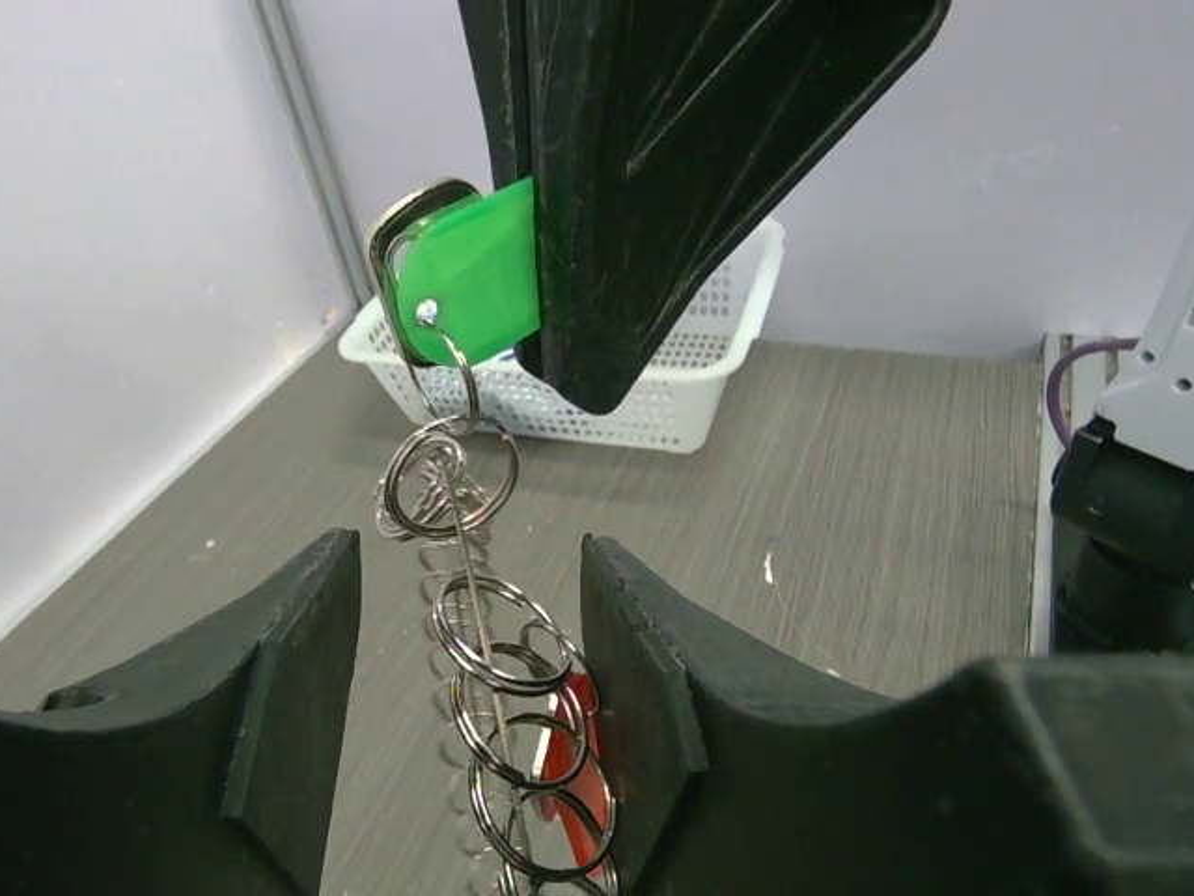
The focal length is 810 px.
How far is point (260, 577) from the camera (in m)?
0.651
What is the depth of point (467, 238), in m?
0.110
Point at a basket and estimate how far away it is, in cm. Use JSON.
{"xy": [659, 419], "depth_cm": 62.8}
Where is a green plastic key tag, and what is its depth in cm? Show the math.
Location: (467, 269)
Edge pixels: (460, 202), (469, 360)
Span in pixels = √((469 − 460)² + (360 − 202)²) = 158 px
True span ≈ 2.2 cm
Depth = focal length × true span ÷ span in pixels = 810 × 2.2 ÷ 158 = 11.3 cm
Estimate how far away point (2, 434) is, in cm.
67.0
